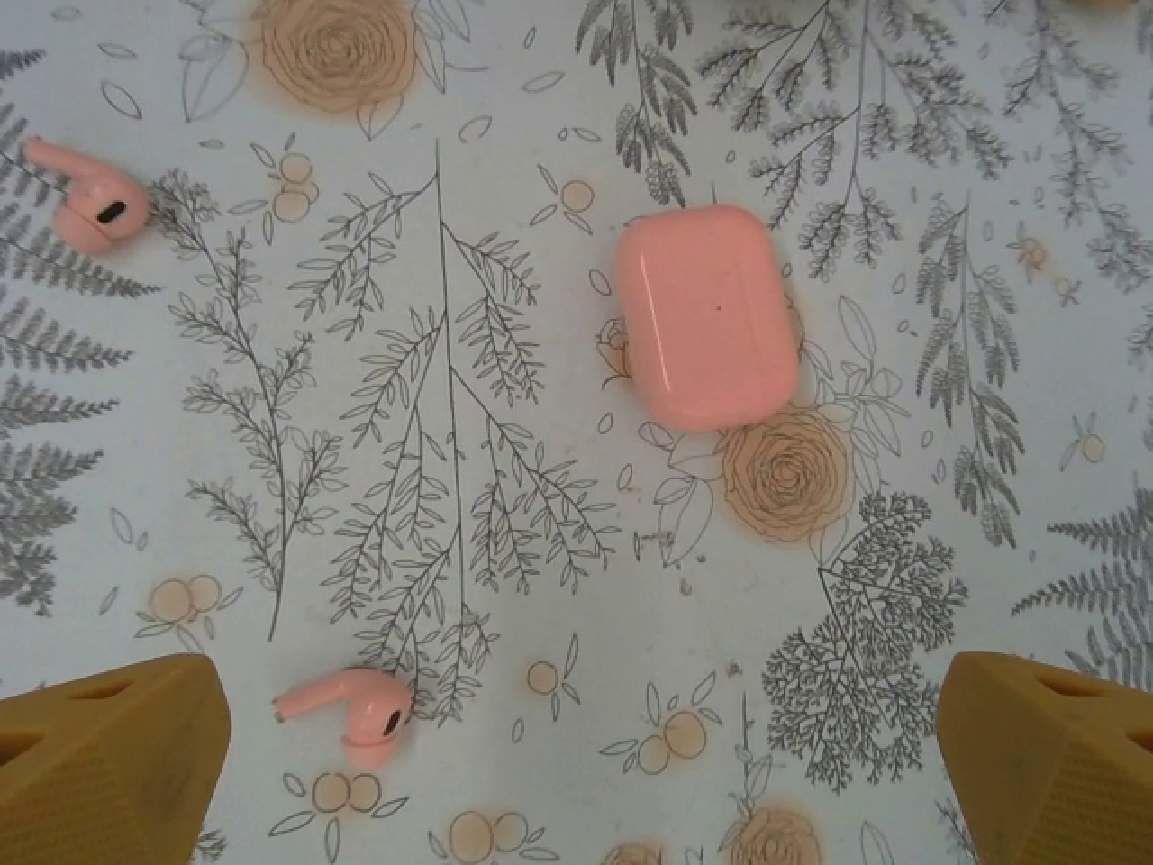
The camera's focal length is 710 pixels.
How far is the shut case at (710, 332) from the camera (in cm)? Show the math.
Actual span ≈ 5.8 cm
Edges: (691, 210), (725, 427)
Span in the image = √((725 - 691)² + (427 - 210)²) = 220 px
Distance = focal length × actual span / span in the image = 710 × 5.8 / 220 = 18.7 cm
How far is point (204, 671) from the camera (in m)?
0.090
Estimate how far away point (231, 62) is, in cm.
18.9
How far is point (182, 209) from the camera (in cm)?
18.3
